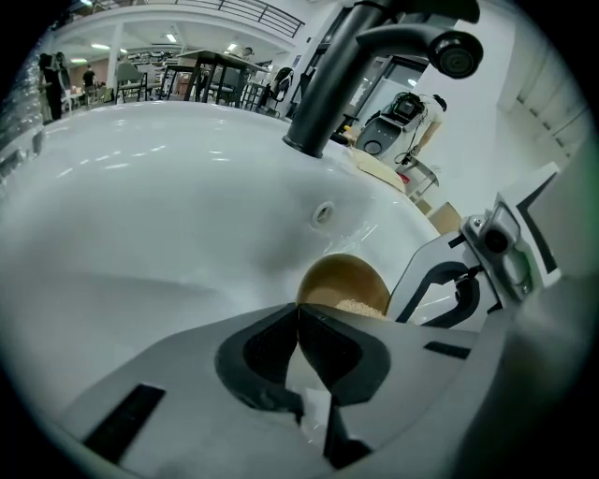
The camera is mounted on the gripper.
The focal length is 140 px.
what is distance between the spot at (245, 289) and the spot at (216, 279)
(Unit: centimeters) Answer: about 2.7cm
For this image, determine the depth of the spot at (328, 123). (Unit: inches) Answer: about 4.1in
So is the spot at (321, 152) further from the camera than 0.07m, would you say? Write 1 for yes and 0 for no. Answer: 1
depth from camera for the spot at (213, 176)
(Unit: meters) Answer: about 0.076m
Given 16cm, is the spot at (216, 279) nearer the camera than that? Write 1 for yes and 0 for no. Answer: 1
